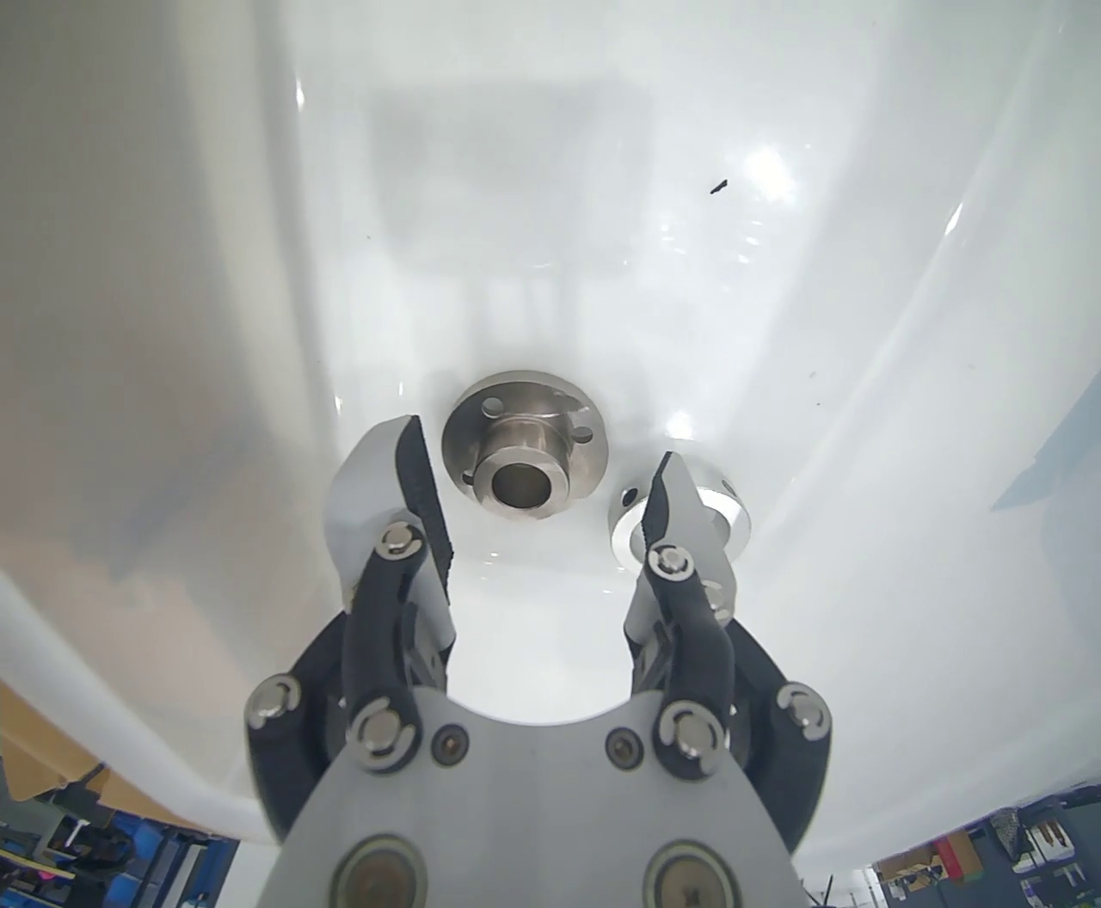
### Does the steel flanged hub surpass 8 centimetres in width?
no

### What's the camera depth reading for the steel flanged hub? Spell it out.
twelve centimetres

